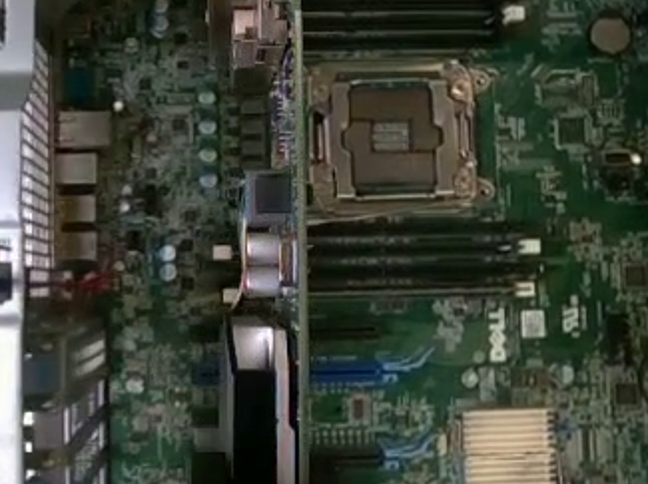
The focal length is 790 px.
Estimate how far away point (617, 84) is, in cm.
39.4
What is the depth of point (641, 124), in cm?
39.3
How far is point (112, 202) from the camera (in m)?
0.39
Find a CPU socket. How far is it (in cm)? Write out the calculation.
Location: (395, 148)
Edge pixels: (399, 65), (402, 210)
Apparent span = √((402 − 399)² + (210 − 65)²) = 145 px
Actual span ≈ 7.3 cm
Depth = focal length × actual span ÷ apparent span = 790 × 7.3 ÷ 145 = 39.8 cm
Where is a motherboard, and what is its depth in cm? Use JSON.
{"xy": [479, 307], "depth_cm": 38.7}
